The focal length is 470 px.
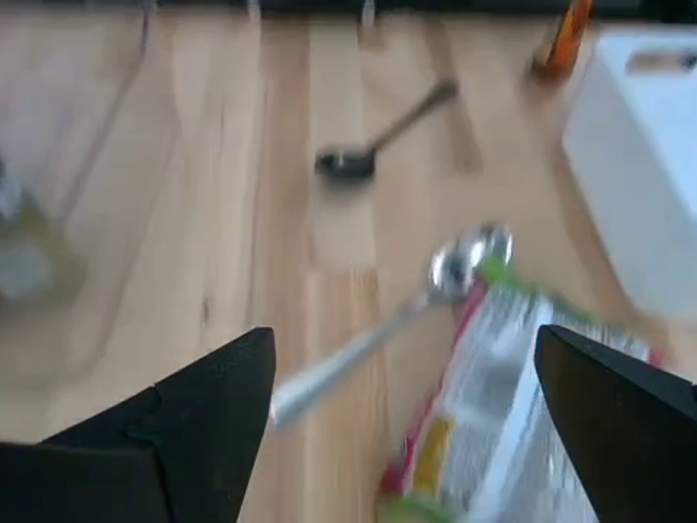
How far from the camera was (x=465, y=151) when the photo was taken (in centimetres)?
36.0

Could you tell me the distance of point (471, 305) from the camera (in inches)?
10.24

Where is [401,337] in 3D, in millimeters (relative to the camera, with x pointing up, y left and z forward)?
(-44, -31, 273)

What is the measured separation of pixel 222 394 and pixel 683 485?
6.9 centimetres

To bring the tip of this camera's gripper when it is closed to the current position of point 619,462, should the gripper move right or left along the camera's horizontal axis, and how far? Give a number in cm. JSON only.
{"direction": "right", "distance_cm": 3.0}

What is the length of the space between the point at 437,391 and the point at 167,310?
161 millimetres

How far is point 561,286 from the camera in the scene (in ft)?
0.970

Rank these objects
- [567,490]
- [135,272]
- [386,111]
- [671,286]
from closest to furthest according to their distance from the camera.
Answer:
[567,490] < [671,286] < [135,272] < [386,111]

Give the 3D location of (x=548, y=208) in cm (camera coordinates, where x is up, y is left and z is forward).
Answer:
(3.8, -14.4, 33.2)

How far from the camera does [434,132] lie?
1.218 feet

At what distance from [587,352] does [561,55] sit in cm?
39.2

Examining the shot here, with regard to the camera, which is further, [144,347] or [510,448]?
[144,347]

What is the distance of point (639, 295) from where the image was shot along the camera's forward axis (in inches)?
10.97

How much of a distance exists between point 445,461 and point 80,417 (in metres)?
0.183

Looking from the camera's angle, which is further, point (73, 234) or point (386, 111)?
point (386, 111)

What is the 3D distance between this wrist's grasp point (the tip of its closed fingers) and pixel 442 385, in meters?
0.133

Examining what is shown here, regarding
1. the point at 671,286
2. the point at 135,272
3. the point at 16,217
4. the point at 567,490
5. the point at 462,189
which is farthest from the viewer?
the point at 462,189

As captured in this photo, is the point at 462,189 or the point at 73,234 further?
the point at 462,189

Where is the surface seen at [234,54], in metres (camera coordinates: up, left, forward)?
(0.181, 0.099, 0.417)

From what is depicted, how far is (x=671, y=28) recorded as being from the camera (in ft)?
1.532

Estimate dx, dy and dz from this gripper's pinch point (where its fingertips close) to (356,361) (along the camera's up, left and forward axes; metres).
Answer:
(-0.036, 0.010, 0.155)

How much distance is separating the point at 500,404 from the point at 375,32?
36.9 cm

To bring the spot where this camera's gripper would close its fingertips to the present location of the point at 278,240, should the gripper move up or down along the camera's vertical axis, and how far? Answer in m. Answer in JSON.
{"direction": "up", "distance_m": 0.034}

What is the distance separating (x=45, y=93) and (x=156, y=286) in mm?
213

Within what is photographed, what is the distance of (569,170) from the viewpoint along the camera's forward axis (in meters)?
0.354

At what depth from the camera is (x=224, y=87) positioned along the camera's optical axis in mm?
391

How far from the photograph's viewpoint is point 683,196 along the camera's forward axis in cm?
23.2
